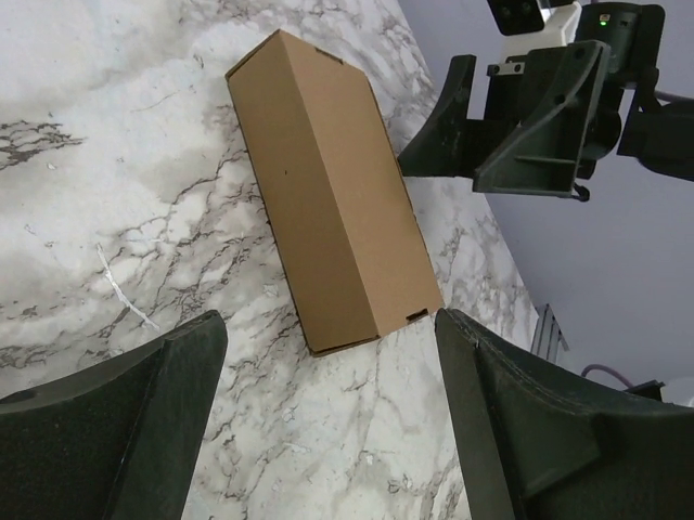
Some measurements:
The additional distance from the camera to the surface at [654, 366], beyond the surface at [110, 195], is 495 mm.
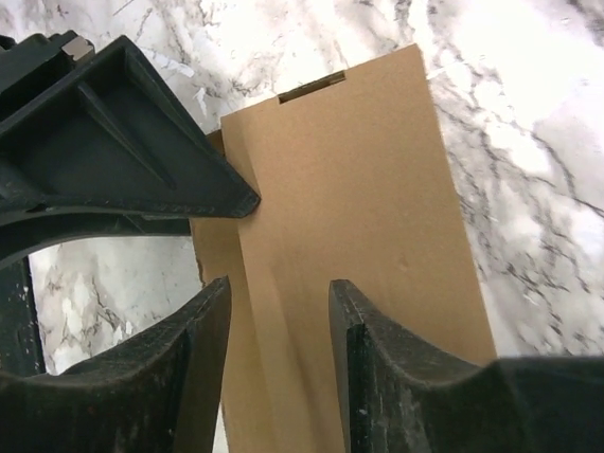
The additional distance from the camera to the surface at [510, 204], beyond the surface at [423, 189], is 43 mm.
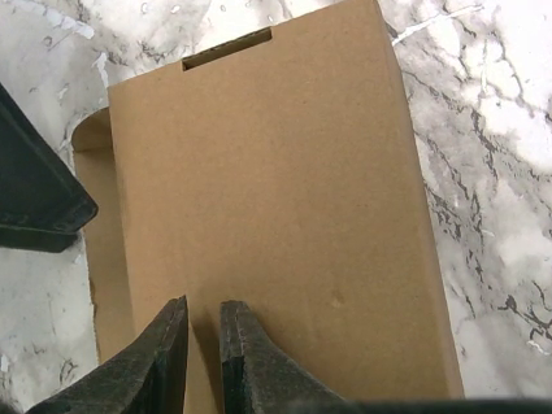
The additional distance from the camera to the surface at [430, 25], beyond the surface at [207, 400], is 46 mm.
